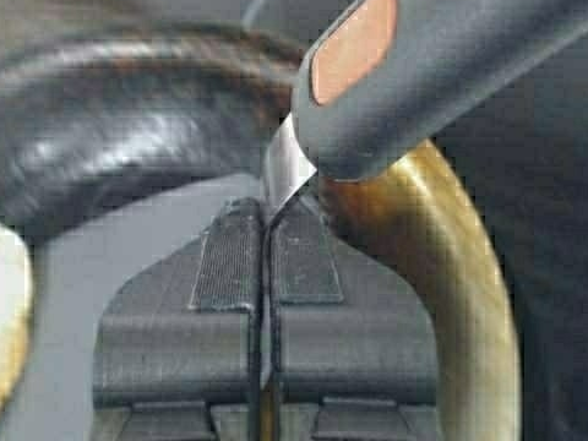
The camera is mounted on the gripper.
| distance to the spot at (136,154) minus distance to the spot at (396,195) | 6.2 centimetres. |
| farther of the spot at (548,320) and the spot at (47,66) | The spot at (47,66). |
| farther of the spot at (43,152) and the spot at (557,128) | The spot at (43,152). |
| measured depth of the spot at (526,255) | 16.9 centimetres. |
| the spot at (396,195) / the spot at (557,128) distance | 5.0 centimetres. |
